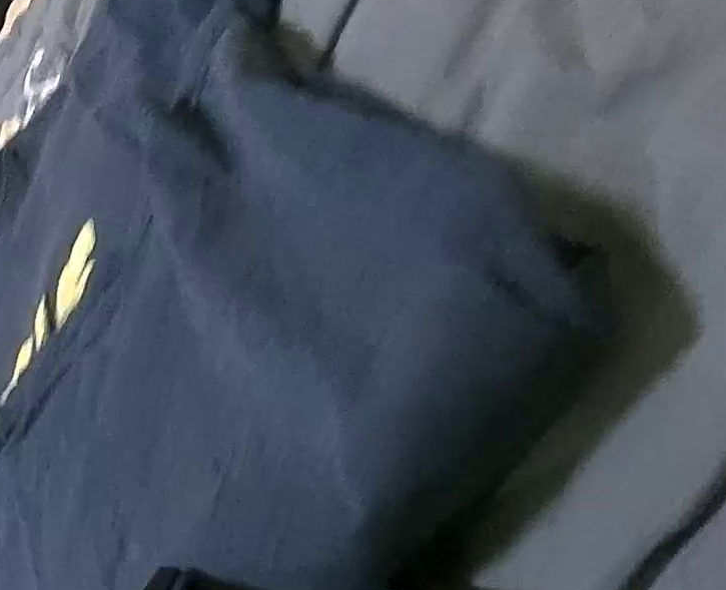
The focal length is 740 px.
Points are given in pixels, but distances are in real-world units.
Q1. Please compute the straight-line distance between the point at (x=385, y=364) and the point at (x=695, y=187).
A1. Somewhere around 6.5 cm.

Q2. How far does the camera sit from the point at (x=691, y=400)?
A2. Close to 11.5 cm.

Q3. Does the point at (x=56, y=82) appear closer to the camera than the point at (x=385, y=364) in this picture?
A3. no

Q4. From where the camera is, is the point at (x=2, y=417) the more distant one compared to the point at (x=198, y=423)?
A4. yes

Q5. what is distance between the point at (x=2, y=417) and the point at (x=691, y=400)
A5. Approximately 29.6 cm.

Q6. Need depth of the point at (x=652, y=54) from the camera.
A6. Around 13.6 cm.

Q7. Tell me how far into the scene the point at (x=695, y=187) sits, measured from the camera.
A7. Estimated at 12.4 cm.

